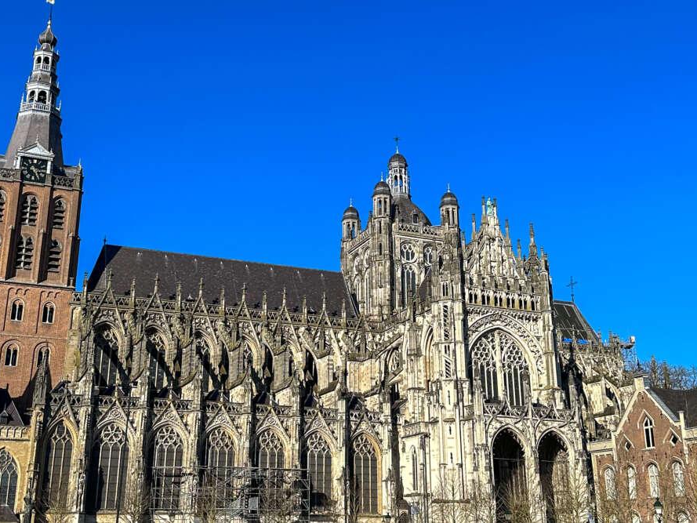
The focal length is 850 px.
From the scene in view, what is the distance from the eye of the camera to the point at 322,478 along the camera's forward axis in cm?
6338

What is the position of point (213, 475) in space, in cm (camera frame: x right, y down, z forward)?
(-944, 1499, 5910)

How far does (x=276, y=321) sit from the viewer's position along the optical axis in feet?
242

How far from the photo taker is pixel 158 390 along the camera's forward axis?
208 ft

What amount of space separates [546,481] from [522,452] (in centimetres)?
365

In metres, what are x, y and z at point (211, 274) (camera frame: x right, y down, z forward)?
(-12.62, 1.23, 77.61)

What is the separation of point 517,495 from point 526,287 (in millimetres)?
17370

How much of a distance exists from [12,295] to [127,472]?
1872 centimetres

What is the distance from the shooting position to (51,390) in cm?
5903

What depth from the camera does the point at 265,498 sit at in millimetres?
58329

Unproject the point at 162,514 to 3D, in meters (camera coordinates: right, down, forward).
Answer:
(-12.60, 17.18, 57.17)

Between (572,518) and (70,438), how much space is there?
108 ft

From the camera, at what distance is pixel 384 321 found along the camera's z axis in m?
77.3

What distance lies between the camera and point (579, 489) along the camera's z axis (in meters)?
59.7

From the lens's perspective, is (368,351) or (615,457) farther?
(368,351)

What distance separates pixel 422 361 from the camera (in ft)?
224

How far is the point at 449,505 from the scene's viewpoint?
2365 inches

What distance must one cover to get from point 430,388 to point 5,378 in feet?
107

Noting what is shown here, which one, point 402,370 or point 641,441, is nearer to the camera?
point 641,441

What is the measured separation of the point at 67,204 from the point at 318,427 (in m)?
28.9
